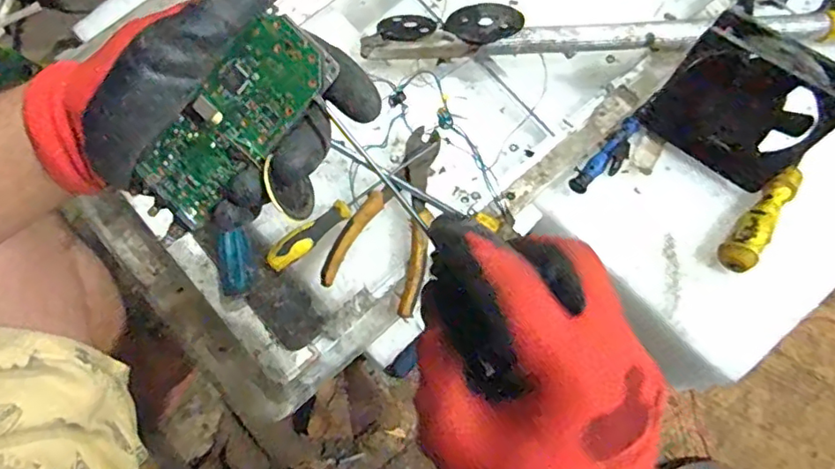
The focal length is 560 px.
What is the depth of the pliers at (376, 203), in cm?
50.6
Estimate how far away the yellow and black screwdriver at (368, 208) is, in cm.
50.8
